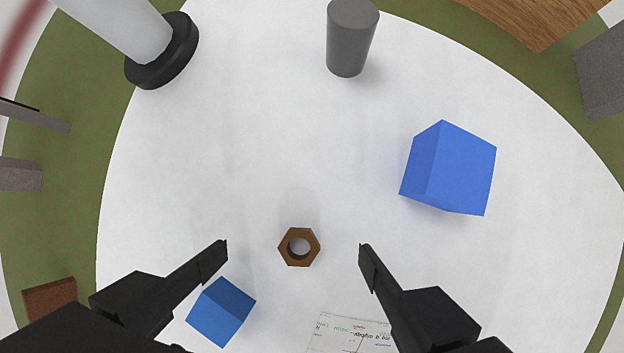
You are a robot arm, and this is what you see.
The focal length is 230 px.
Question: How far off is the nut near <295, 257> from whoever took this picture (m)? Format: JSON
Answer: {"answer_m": 0.153}

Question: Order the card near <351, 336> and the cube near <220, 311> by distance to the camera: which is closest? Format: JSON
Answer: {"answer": "cube"}

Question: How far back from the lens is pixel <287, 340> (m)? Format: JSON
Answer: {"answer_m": 0.157}

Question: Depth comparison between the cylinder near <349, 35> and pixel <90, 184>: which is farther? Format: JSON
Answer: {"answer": "pixel <90, 184>"}

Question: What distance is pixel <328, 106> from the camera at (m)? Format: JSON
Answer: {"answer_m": 0.169}

